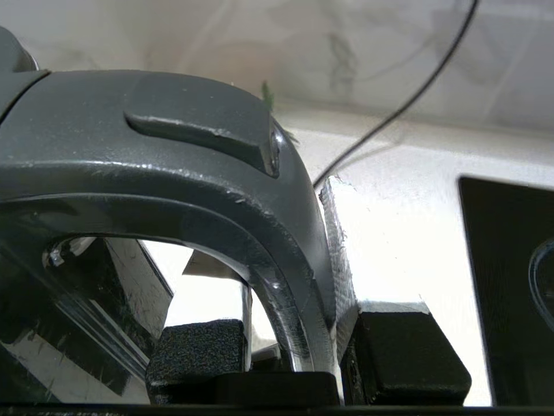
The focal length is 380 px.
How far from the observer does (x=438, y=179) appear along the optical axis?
59.1cm

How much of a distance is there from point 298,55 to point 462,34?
20.8cm

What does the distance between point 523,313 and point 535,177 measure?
0.251 metres

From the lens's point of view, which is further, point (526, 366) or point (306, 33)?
point (306, 33)

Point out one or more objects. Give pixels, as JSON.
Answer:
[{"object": "grey handle arch", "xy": [112, 133]}]

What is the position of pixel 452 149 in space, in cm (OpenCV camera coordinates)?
(27.4, -9.1, 60.6)

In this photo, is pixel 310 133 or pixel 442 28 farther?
pixel 310 133

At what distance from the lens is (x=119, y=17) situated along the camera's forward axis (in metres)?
0.501

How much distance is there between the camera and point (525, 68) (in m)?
0.509

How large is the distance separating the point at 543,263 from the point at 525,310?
8.2 centimetres

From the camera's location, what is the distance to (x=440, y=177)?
59.5 cm

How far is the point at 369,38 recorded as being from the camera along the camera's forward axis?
1.639 feet

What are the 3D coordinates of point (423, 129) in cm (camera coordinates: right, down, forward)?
(22.5, -12.1, 59.5)

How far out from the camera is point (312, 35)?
50.5cm

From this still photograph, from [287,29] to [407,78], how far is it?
7.13 inches

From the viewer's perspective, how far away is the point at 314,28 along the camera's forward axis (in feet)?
1.630

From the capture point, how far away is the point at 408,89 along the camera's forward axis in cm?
54.8
